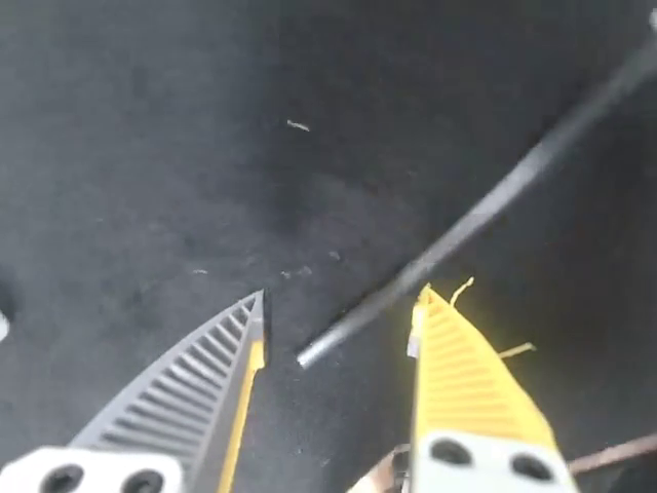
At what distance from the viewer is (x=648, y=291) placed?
0.487 ft

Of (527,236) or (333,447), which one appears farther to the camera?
(333,447)

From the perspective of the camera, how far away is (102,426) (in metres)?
0.080

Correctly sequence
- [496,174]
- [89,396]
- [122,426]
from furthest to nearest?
[89,396] → [496,174] → [122,426]

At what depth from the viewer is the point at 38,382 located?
0.157 metres

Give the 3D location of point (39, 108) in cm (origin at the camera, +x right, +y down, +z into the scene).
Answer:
(-6.9, -3.3, 11.7)

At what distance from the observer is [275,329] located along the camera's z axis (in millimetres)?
149

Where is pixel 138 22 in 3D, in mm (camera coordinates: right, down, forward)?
(-41, -51, 109)

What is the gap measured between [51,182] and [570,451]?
0.201 m

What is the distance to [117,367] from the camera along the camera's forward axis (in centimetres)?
15.4

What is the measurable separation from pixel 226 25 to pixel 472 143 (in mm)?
69

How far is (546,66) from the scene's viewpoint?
11.7cm

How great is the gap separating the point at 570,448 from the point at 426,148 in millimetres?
135

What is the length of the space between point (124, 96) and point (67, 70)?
0.046 feet

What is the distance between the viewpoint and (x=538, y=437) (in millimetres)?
76

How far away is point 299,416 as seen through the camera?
6.56 inches

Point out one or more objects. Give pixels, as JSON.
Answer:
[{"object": "black cable", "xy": [482, 205]}]

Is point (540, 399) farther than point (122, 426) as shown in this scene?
Yes
